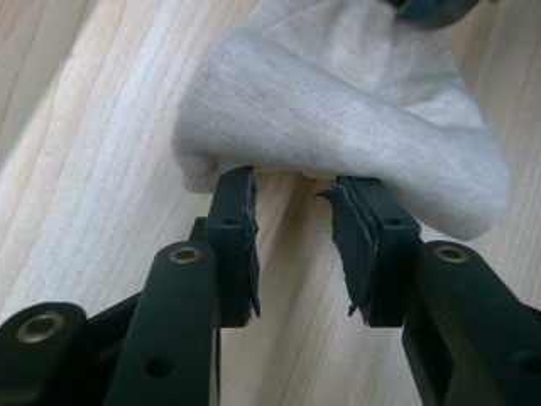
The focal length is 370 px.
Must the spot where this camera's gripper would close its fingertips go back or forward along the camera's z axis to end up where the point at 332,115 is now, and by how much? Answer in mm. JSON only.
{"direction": "back", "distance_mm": 25}

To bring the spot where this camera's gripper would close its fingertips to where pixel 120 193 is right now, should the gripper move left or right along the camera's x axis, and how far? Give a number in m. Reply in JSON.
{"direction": "left", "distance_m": 0.058}

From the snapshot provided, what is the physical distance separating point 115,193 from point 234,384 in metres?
0.077

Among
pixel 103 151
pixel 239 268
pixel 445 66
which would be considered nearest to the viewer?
pixel 239 268

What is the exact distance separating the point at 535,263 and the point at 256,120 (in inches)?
4.57

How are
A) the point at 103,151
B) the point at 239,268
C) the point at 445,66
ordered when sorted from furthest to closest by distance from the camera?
1. the point at 103,151
2. the point at 445,66
3. the point at 239,268

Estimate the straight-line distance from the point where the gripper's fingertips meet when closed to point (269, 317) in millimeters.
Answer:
46

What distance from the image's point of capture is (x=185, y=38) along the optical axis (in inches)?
5.72

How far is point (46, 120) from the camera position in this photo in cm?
13.6

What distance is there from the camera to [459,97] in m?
0.097

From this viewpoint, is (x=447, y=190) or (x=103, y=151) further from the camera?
(x=103, y=151)

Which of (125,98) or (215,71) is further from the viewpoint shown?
(125,98)

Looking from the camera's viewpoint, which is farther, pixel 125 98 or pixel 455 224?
pixel 125 98

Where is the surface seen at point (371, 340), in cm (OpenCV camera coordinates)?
(3.4, 4.7, 12.4)

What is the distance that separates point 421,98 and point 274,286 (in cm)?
7.4

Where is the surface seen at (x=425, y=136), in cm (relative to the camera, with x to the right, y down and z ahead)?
(3.6, -1.6, 8.5)

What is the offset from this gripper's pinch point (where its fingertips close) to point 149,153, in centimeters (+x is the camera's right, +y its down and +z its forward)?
(-4.9, -1.4, 2.7)

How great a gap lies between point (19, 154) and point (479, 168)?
0.149 meters

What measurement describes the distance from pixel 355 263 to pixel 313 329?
4.7 centimetres

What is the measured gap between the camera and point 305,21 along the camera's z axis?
9.5 centimetres

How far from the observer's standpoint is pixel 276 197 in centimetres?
13.3

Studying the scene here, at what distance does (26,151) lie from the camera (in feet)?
0.437

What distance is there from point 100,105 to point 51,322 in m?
0.101

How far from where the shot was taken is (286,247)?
12.9cm

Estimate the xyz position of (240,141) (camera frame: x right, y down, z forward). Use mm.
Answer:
(-7, -15, 88)

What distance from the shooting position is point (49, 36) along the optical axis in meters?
0.143

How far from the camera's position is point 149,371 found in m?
0.050
